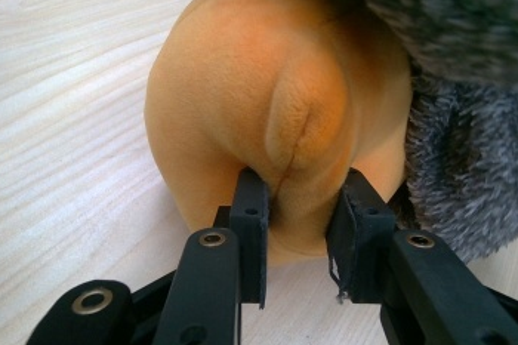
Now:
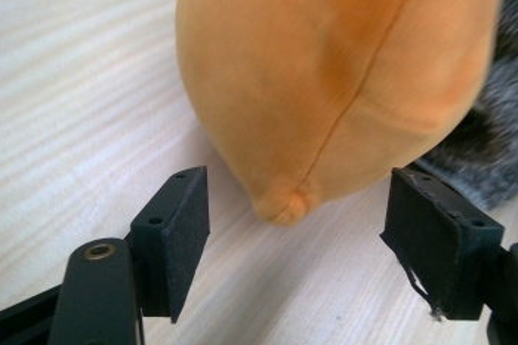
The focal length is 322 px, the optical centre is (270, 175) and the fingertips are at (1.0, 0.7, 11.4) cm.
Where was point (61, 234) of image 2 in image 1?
[62, 258]
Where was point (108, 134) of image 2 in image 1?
[107, 166]
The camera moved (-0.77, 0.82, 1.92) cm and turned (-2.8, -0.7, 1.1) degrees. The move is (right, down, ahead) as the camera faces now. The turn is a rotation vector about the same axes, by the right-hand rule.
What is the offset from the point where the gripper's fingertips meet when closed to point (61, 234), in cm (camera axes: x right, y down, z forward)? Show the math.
Match in image 1: (62, 258)
Lens distortion: small
Corrected for the turn = (62, 258) rotated by (2.8, 0.7, -1.1) degrees = (71, 245)
Disparity in y = 245 − 234 = 11 px
Pixels from centre = 245 − 175 = 70 px
Depth = (focal length × move down − pixels from centre × move ahead) / disparity = (322 × 0.82 − 70 × 1.92) / 11 = (264.04 − 134.4) / 11 = 129.64 / 11 = 11.8 cm
Right of the camera = (x − centre x) × depth / focal length = (61 − 270) × 11.8 / 322 = -7.7 cm
Down from the camera = (y − centre y) × depth / focal length = (234 − 175) × 11.8 / 322 = 2.2 cm
From the fingertips = (right, down, depth) − fingertips = (-7.7, 2.2, 11.8) − (1.0, 0.7, 11.4) = (-8.7, 1.5, 0.4) cm
Between the fingers? no
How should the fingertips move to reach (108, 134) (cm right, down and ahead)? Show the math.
Match in image 1: (107, 166)
Lens distortion: small, but the point shifts too little to triangulate reliably
Estimated depth ≈ 14.8 cm
Right of the camera = (x − centre x) × depth / focal length = (108 − 270) × 14.8 / 322 = -7.4 cm
Down from the camera = (y − centre y) × depth / focal length = (134 − 175) × 14.8 / 322 = -1.9 cm
From the fingertips = (right, down, depth) − fingertips = (-7.4, -1.9, 14.8) − (1.0, 0.7, 11.4) = (-8.4, -2.6, 3.4) cm
Between the fingers? no
